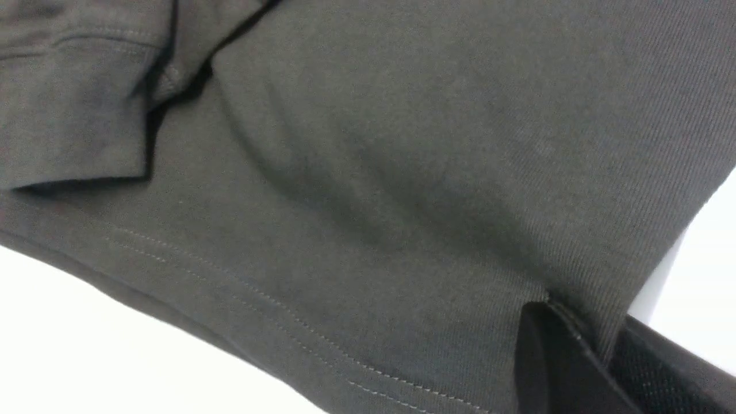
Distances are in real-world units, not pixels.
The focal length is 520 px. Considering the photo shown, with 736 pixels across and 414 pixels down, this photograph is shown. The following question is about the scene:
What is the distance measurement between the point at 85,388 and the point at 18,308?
0.049m

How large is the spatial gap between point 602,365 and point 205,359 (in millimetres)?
177

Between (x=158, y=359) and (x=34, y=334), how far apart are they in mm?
64

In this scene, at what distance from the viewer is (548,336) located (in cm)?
10.1

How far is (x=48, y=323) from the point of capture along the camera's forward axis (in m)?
0.239

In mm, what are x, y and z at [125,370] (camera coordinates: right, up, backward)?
(-109, -70, -233)

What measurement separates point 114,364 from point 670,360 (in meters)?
0.224

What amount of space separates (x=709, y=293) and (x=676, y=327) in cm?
1.6

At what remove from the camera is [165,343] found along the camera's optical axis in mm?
228

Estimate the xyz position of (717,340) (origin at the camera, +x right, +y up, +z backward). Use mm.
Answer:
(120, -44, -180)

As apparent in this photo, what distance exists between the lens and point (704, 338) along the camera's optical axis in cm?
18.0

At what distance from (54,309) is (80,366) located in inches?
1.12

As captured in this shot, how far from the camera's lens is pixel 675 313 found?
182 mm

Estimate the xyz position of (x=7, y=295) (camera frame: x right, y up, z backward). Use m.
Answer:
(-0.168, -0.038, -0.242)

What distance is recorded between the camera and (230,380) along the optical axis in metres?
0.223

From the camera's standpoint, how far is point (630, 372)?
0.091 meters

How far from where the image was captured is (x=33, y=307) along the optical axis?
0.785 ft

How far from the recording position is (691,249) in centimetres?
17.9
